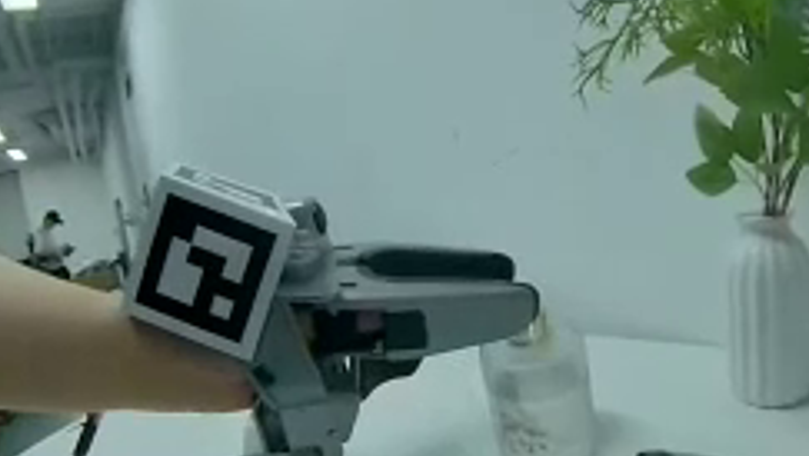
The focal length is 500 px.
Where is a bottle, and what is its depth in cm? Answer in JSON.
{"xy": [537, 381], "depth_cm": 30.4}
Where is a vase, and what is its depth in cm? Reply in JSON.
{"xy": [774, 344], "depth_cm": 28.4}
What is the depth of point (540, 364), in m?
0.305
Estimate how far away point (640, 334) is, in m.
0.462
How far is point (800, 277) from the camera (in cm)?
28.0
